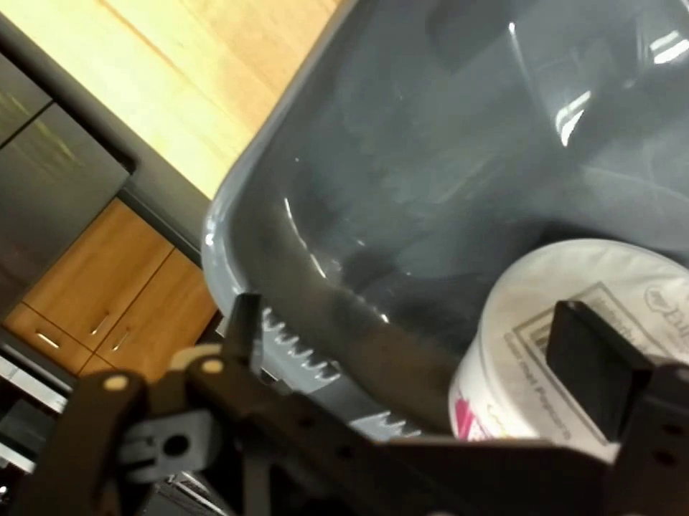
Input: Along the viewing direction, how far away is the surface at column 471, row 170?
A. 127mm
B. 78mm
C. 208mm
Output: C
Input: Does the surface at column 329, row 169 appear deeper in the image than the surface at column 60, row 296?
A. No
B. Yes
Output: A
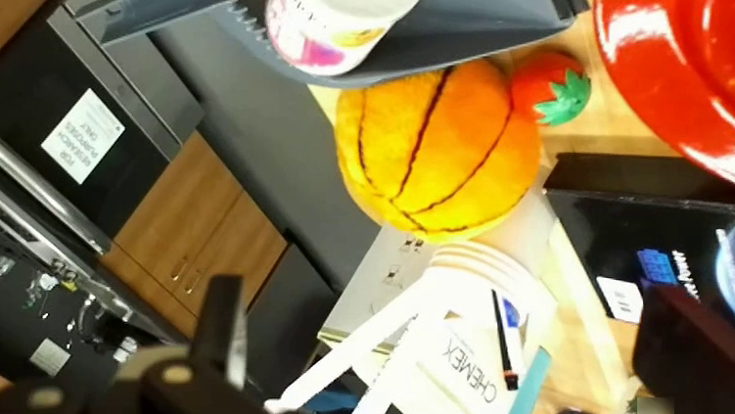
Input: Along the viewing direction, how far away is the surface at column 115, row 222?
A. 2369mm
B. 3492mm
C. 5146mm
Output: A
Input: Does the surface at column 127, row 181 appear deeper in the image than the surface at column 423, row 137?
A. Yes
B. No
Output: A
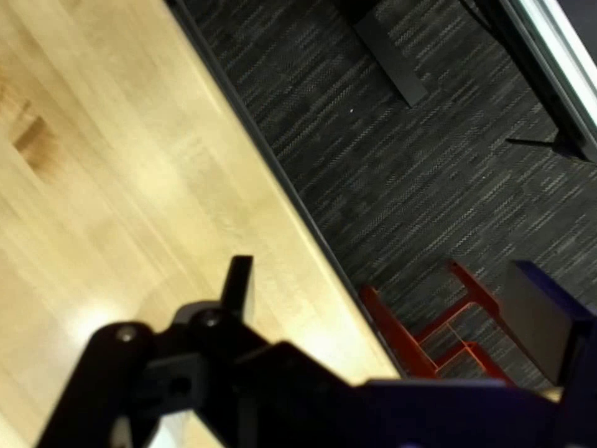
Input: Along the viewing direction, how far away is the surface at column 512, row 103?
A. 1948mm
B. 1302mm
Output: B
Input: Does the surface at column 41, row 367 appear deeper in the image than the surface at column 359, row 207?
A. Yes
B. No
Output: B
